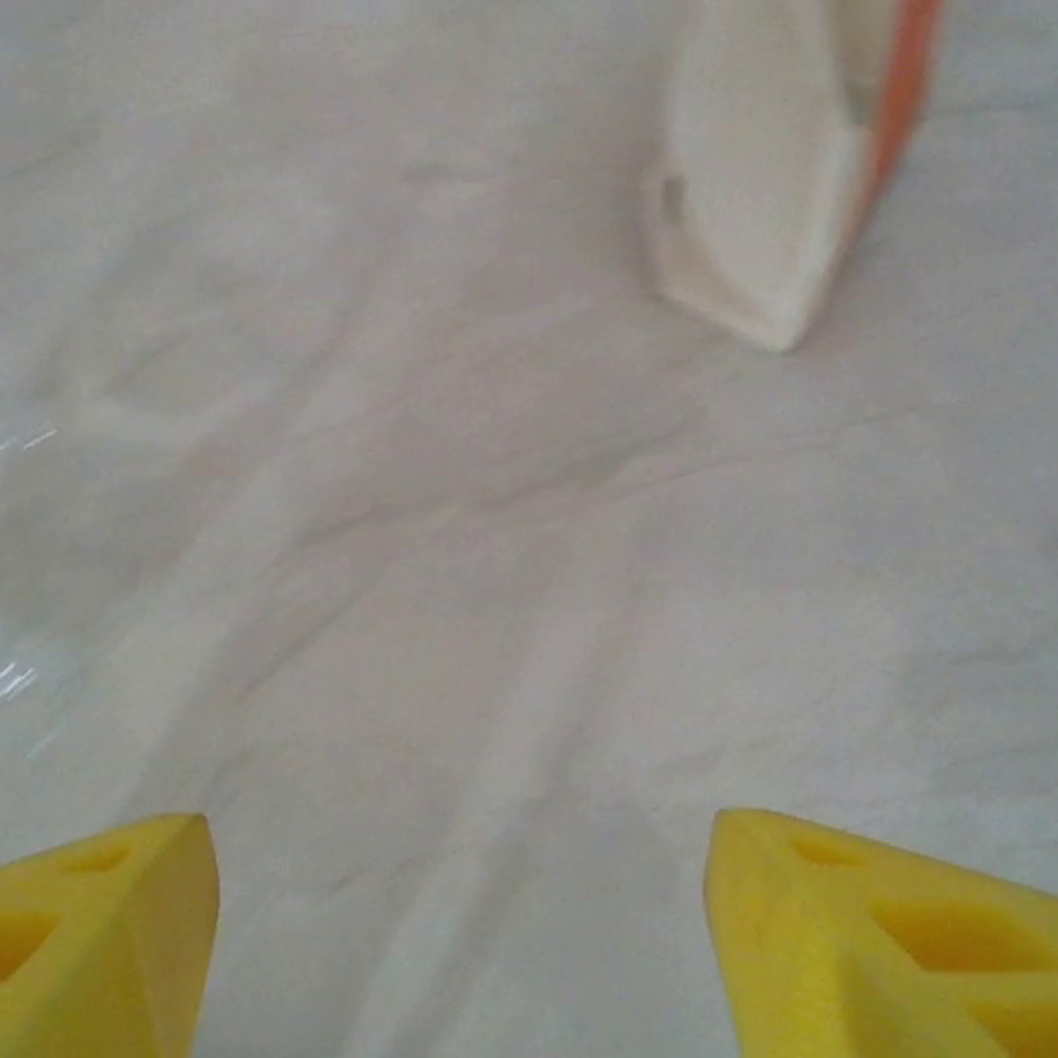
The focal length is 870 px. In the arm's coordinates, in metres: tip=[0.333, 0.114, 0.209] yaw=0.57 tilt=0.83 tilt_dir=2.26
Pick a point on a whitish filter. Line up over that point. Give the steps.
Whitish filter: at (752, 186)
Where the gripper would land: (541, 862)
Offset right in the picture ~ 0.083 m
Offset up in the picture ~ 0.208 m
Picture right, in the arm's axes = (cos(yaw), sin(yaw)) = (cos(0.57), sin(0.57)) = (0.842, 0.540)
Picture up, in the arm's axes = (-sin(yaw), cos(yaw)) = (-0.540, 0.842)
Move = offset right * picture right + offset up * picture up = 0.083 * (0.842, 0.540) + 0.208 * (-0.540, 0.842) = (-0.042, 0.220) m
New position = tip + move = (0.333, 0.114) + (-0.042, 0.220) = (0.291, 0.334) m
Distance to move = sqrt((-0.042)**2 + 0.220**2) = 0.224 m
Already lined up (within 0.02 m)? 0.224 >= 0.02, so no
